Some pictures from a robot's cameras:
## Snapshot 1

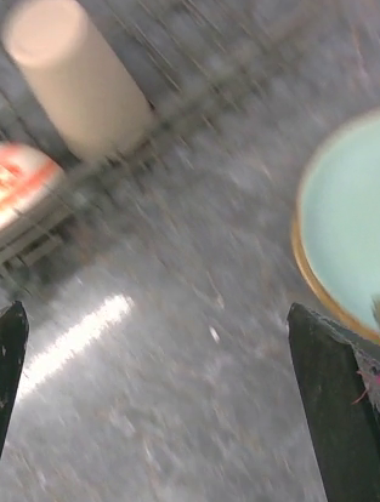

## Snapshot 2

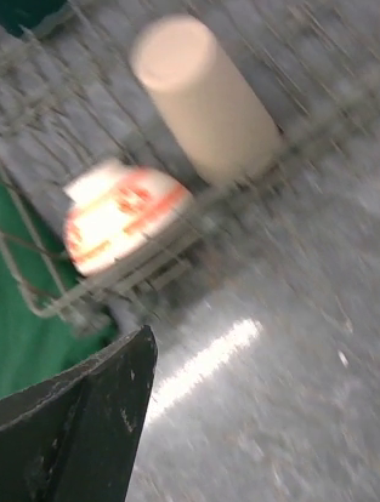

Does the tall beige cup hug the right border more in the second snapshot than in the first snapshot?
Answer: Yes
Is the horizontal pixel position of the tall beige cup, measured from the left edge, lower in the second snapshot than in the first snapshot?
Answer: No
